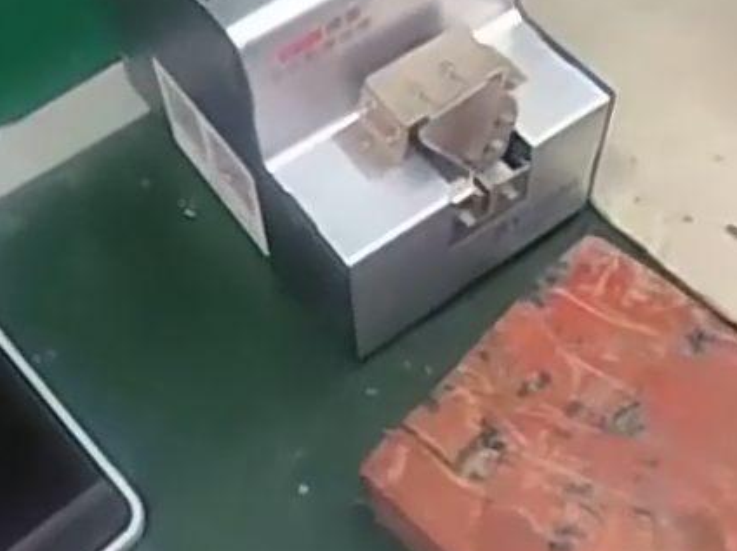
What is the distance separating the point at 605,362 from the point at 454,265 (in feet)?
0.232

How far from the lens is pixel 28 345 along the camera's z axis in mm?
457

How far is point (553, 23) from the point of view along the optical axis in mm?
511

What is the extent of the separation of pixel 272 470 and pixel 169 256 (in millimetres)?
109

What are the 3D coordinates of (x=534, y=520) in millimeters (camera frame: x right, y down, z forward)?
(53, 78, 379)

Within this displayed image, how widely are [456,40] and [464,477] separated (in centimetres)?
15.2

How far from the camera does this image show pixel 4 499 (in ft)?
1.378

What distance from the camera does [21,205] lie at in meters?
0.479

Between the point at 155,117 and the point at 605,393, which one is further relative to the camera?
the point at 155,117

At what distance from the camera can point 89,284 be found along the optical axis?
18.80 inches

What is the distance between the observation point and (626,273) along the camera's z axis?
1.377 ft

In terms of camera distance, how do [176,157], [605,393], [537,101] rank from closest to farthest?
[605,393]
[537,101]
[176,157]

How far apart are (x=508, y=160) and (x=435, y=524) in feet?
0.426

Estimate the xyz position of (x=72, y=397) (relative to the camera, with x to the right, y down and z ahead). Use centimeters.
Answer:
(-11.7, 4.7, 44.4)

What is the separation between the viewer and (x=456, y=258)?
43.6 centimetres

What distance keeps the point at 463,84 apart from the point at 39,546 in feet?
0.738

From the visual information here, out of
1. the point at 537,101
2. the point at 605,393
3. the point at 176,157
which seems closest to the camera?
the point at 605,393

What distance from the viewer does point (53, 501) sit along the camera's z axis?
16.52 inches

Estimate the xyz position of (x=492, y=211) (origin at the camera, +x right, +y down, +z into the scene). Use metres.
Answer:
(0.046, -0.025, 0.421)

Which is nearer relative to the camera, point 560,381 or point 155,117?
point 560,381

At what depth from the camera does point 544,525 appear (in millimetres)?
378

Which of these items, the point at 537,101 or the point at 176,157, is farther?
the point at 176,157

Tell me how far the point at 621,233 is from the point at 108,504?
0.232 meters
